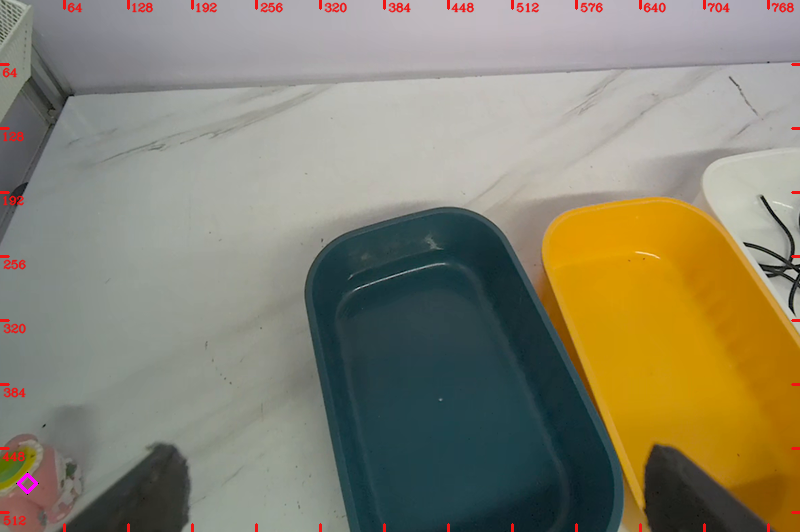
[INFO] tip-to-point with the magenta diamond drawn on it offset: 23 cm left, then 17 cm down, then 12 cm forward
